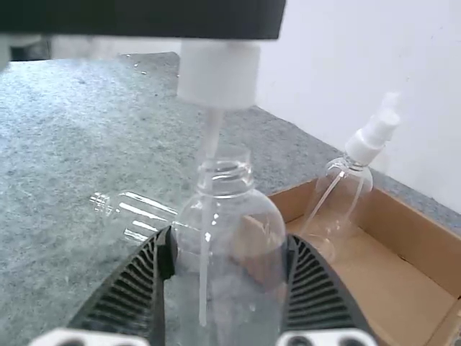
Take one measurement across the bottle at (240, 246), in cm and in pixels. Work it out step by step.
Actual size ≈ 4.1 cm
Edge pixels: (178, 246), (284, 246)
Size in the image = 284 − 178 = 106 px
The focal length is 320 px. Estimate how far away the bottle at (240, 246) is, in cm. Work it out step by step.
Distance = focal length × actual size / size in the image = 320 × 4.1 / 106 = 12.4 cm
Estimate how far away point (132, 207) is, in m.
0.314
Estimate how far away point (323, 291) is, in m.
0.097
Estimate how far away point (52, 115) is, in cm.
43.5
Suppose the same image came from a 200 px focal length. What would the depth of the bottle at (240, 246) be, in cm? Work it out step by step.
Distance = focal length × actual size / size in the image = 200 × 4.1 / 106 = 7.7 cm
